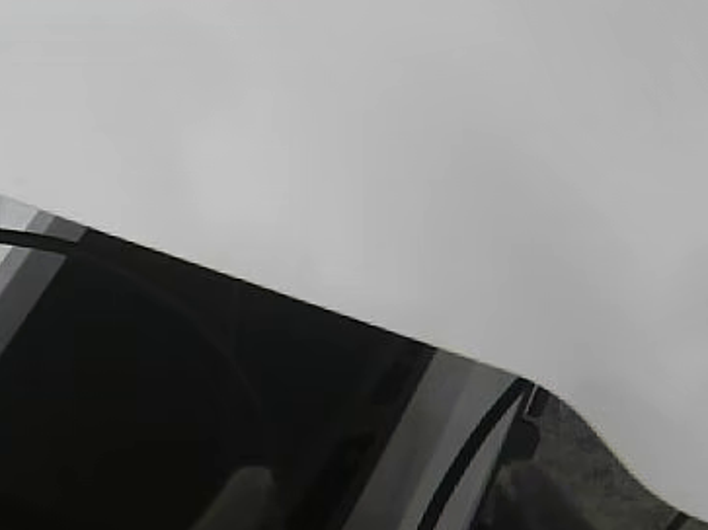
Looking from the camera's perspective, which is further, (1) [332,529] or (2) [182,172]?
(1) [332,529]

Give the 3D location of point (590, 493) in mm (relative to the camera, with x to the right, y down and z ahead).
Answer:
(272, 264, 1090)

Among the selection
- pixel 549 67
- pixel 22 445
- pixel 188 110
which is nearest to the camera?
pixel 549 67

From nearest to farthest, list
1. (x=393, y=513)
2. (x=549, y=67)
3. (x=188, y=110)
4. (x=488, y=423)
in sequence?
(x=549, y=67) → (x=188, y=110) → (x=488, y=423) → (x=393, y=513)

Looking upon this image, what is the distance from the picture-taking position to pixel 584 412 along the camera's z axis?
0.272m

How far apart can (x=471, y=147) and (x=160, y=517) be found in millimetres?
325

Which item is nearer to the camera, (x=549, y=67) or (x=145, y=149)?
(x=549, y=67)

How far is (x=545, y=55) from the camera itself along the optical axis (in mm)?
243

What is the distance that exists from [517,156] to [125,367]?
1.178 ft

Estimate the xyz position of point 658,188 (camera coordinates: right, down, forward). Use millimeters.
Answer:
(79, -20, 247)

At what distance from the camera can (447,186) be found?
0.852ft

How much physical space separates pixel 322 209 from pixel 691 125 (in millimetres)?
100

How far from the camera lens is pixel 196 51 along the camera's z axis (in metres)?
0.264

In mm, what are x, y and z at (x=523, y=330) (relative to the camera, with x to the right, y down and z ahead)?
(48, 18, 268)

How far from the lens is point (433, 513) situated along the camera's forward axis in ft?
0.996

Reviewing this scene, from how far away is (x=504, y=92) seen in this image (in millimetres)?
248

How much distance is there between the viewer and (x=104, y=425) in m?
0.537

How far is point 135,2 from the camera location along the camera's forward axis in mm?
264

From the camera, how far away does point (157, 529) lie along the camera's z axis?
499 mm

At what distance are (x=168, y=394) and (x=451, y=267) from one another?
12.21 inches

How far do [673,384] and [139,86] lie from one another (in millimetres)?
170

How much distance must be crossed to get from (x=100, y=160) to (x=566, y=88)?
0.439ft
